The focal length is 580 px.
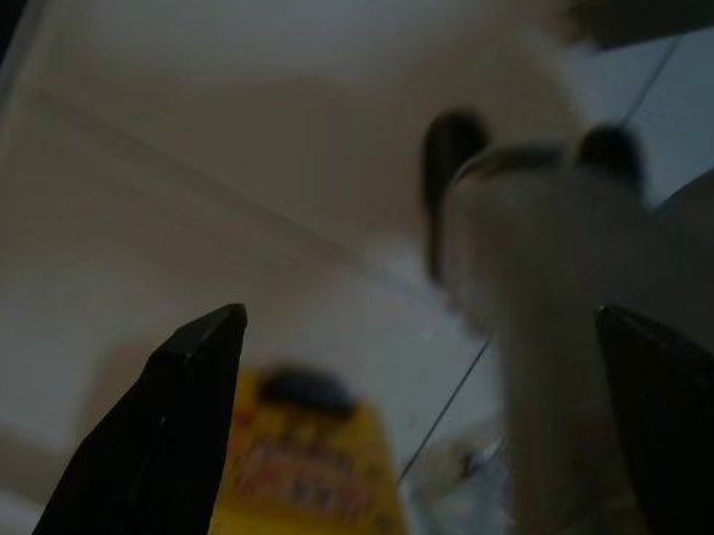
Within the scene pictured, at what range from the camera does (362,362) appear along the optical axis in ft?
2.102

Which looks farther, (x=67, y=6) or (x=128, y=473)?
(x=67, y=6)

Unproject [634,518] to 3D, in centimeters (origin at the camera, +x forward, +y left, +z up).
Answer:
(9.6, -4.7, -4.3)

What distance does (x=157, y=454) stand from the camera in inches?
2.98

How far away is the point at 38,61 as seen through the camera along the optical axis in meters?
0.537

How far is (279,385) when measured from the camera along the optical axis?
0.639 meters

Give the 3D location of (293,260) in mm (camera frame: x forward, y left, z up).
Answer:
(600, 65, 7)

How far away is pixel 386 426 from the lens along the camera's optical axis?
66.8 cm

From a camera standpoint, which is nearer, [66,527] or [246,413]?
[66,527]

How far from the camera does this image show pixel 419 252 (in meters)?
0.603

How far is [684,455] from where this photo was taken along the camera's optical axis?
0.262 ft

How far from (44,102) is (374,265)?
34.7 centimetres

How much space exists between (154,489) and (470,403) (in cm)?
62.4

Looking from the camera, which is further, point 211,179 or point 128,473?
point 211,179

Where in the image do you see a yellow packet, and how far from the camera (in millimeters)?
(319, 531), 443 millimeters

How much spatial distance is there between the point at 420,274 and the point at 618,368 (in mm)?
510

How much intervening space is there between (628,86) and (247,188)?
1.266 feet

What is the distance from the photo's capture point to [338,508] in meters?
0.483
